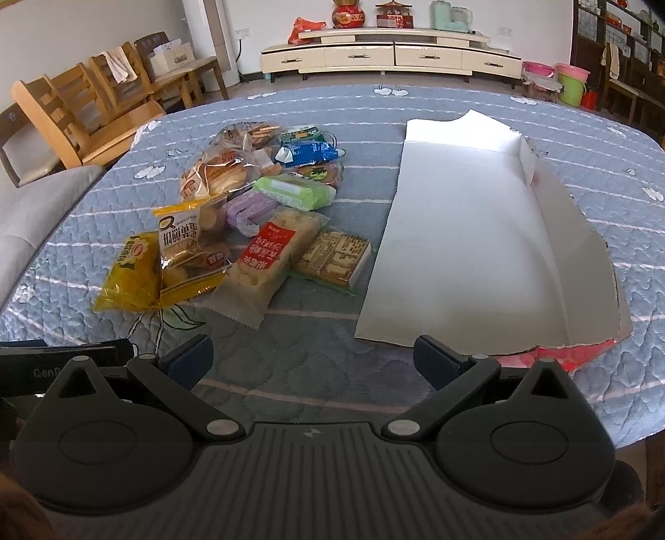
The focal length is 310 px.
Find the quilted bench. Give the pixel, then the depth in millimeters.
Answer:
[291, 365], 158 millimeters

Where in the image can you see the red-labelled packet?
[270, 257]

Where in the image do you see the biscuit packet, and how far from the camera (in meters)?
[335,259], 0.191 meters

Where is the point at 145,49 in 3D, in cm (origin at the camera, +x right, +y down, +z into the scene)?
(-128.3, -160.2, 154.4)

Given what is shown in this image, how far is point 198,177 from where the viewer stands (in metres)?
0.268

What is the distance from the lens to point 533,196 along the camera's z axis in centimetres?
22.6

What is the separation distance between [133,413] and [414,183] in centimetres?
25.2

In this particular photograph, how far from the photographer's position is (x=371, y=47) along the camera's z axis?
73.05 inches

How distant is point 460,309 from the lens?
16.5 centimetres

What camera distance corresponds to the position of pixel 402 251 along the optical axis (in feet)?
0.657

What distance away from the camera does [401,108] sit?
1.226 ft

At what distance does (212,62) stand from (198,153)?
2.279 metres

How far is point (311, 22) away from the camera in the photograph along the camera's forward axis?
76.45 inches

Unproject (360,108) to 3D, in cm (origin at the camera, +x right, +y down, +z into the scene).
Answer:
(5.2, -22.2, 38.4)

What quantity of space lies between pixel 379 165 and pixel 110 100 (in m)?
2.073

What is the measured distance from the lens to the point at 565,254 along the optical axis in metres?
0.172

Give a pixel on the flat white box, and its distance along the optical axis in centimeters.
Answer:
[478,232], 20.4 centimeters

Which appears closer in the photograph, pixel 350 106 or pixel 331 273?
pixel 331 273

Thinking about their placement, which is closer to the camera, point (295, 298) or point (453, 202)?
point (295, 298)

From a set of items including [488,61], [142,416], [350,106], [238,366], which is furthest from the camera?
[488,61]

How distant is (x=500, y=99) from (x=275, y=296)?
481 mm
